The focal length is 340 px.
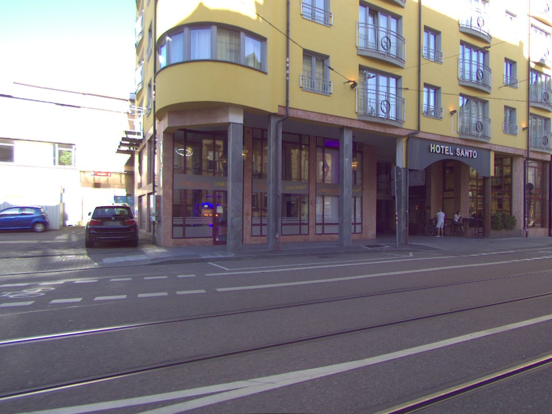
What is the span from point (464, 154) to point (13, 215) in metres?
25.0

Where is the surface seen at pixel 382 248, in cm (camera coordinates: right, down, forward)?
(452, 168, 1436)

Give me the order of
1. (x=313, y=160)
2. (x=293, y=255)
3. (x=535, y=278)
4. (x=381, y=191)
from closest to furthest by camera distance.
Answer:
1. (x=535, y=278)
2. (x=293, y=255)
3. (x=313, y=160)
4. (x=381, y=191)

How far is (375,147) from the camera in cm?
2039

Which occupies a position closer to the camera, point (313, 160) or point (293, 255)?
point (293, 255)

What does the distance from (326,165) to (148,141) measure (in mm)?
9251

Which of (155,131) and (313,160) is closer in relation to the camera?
(155,131)

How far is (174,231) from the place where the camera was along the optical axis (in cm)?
1385

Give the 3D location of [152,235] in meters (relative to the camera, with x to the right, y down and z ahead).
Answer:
(-5.32, 1.18, 14.70)

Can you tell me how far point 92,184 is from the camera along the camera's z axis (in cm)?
2834

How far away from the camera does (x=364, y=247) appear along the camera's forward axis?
14.3 meters

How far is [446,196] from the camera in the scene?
23.6 metres

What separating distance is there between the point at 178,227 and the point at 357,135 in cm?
976

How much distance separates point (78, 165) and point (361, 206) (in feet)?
75.2

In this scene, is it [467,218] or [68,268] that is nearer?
[68,268]

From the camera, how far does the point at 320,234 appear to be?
56.8ft

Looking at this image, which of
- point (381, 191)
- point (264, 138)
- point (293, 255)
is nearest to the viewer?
point (293, 255)

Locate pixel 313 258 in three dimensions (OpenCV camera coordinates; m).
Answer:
(1.24, 1.67, 11.34)

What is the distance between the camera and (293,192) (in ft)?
60.4

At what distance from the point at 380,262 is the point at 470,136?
12139mm

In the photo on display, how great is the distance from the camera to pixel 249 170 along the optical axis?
1539cm

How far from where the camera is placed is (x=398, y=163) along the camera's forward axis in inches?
640

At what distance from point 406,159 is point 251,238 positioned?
8.24 meters
